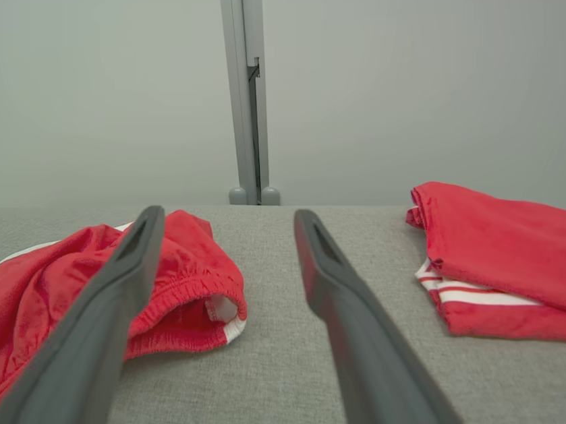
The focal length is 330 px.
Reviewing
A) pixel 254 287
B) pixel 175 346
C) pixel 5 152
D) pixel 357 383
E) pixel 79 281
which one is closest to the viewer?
pixel 357 383

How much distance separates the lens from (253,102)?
0.62m

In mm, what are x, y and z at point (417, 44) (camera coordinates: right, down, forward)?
(211, -267, 543)

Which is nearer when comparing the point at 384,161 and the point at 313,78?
the point at 313,78

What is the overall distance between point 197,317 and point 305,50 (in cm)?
49.1

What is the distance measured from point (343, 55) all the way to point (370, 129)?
0.14 metres

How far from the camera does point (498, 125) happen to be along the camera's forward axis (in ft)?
1.99

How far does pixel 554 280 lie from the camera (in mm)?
263

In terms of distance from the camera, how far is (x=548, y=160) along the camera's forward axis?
0.63 meters

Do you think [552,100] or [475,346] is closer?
[475,346]

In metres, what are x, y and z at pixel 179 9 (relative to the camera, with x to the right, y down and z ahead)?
(-0.174, -0.342, 0.520)

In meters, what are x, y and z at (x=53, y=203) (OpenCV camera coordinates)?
(-0.575, -0.021, 0.748)

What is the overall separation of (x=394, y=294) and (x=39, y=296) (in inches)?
9.66

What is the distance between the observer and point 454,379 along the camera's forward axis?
21.6cm

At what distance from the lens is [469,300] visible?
248 mm

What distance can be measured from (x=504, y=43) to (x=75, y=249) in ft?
2.13

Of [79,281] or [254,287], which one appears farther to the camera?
[254,287]

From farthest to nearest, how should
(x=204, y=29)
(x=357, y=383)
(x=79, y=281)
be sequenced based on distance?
1. (x=204, y=29)
2. (x=79, y=281)
3. (x=357, y=383)

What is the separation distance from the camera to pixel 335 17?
0.52m

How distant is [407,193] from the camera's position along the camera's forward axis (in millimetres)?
684

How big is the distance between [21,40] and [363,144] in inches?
26.94

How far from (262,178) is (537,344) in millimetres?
519

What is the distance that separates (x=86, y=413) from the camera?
0.168ft
